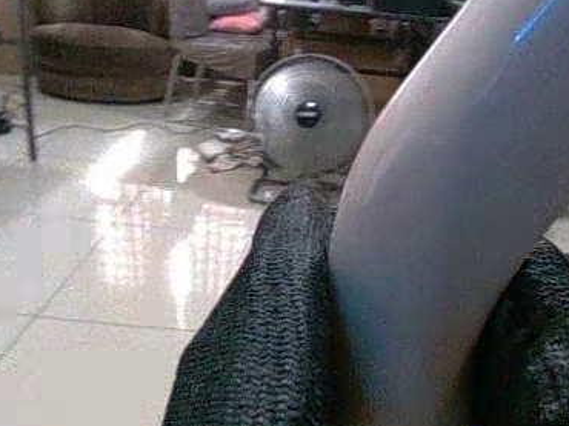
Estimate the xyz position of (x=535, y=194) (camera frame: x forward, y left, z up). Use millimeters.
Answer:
(62, -26, 2)

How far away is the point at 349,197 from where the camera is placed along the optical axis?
7.4 centimetres

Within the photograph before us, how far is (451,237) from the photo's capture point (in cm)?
6.4

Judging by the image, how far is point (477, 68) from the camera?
6.1cm

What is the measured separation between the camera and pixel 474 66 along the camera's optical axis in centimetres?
6.2

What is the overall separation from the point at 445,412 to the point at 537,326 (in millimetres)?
17

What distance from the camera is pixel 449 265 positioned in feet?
0.21

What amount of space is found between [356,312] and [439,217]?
16 mm

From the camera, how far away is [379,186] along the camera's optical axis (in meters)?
0.07

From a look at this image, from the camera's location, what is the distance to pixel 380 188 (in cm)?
6.7

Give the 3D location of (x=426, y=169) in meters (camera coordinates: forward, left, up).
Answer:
(0.064, -0.015, 0.004)

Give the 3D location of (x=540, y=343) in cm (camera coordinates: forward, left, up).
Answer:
(6.2, -2.6, -1.3)

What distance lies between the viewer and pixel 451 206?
6.3cm

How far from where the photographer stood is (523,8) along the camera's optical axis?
0.06 metres
